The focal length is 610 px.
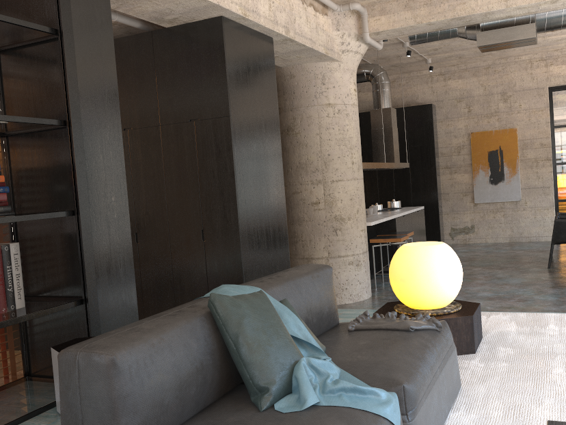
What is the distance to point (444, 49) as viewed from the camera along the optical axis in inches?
437

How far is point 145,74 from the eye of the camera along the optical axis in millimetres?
5512

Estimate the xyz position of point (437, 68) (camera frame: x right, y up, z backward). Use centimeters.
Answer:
(332, 309, -1304)

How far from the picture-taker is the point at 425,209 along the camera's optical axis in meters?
13.0

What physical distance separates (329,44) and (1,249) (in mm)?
4923

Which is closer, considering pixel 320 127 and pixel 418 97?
pixel 320 127

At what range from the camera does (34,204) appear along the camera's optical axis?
3698mm

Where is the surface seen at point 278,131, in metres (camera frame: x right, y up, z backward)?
(-0.04, 0.81, -6.05)

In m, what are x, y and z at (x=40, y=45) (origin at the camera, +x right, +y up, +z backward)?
(-1.43, 0.98, -3.58)

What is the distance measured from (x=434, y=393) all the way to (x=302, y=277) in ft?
2.51

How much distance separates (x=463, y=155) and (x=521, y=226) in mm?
1905

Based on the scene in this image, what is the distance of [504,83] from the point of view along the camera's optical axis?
12.5m

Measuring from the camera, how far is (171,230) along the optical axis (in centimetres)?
551

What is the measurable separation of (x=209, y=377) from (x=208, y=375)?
0.04 ft

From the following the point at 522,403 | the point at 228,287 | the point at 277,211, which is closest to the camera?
the point at 228,287

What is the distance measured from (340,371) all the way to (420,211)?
30.3ft

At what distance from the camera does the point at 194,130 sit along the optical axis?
534 centimetres

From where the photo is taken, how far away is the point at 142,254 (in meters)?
5.67

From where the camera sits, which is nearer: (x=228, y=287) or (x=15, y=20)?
(x=228, y=287)

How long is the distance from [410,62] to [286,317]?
10631mm

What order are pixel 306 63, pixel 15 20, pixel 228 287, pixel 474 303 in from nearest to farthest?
pixel 228 287, pixel 15 20, pixel 474 303, pixel 306 63

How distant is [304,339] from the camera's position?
2337 mm

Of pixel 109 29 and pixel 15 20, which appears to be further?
pixel 109 29
